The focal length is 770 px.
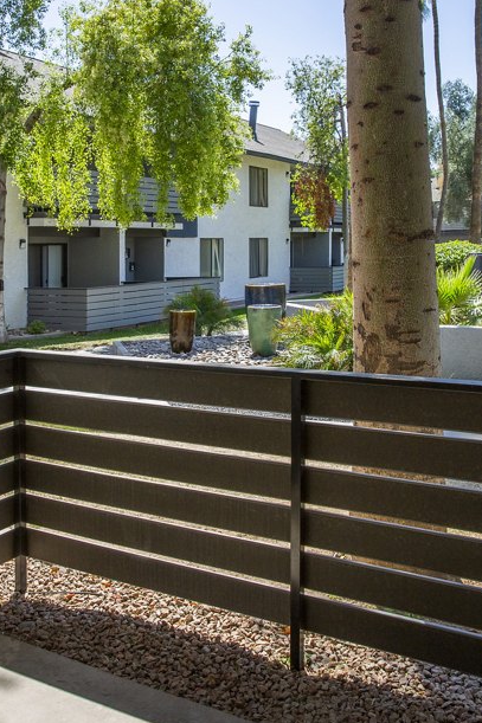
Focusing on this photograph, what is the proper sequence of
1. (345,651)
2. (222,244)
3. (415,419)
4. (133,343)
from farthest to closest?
(222,244) → (133,343) → (345,651) → (415,419)

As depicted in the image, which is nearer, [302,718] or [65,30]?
[302,718]

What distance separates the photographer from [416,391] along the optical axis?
2.81 meters

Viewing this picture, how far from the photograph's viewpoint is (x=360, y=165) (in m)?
3.71

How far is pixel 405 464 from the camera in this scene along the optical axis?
9.42ft

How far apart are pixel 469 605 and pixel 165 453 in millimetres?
1310

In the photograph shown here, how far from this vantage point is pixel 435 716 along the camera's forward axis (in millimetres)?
2925

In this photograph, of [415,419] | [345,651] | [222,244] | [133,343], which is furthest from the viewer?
[222,244]

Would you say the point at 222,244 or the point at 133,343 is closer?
the point at 133,343

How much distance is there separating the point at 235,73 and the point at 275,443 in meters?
14.6

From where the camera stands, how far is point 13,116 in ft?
47.8

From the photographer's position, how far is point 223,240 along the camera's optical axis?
27.3 metres

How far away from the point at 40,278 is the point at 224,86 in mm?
7848

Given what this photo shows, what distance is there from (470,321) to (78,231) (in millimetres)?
12419

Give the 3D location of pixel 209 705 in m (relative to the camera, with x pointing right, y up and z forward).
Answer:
(-0.12, -1.27, 2.96)

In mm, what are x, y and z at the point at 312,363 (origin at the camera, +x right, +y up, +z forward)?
(915, -20, 10044)

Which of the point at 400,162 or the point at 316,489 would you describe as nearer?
the point at 316,489

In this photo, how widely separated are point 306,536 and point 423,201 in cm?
170

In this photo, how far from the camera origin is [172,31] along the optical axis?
588 inches

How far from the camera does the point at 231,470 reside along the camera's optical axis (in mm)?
3189

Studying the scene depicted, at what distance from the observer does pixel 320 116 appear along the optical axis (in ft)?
84.6

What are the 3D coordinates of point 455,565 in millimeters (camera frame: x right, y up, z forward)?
(754, -713, 2822)

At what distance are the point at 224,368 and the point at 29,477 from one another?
1236 millimetres
